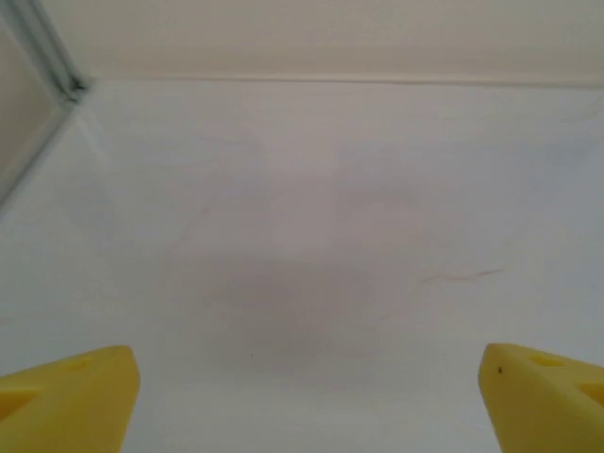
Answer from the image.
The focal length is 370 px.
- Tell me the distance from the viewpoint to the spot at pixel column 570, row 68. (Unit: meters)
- Around 0.488 m.
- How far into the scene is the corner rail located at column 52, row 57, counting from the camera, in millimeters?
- It's roughly 495 mm from the lens.
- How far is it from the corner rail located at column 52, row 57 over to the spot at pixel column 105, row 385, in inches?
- Roughly 22.4 in in a straight line.
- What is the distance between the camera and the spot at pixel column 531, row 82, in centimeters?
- About 49.2 cm.
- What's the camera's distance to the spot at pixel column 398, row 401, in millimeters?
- The camera is 251 mm from the spot at pixel column 398, row 401.
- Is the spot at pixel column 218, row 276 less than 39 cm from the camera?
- Yes.
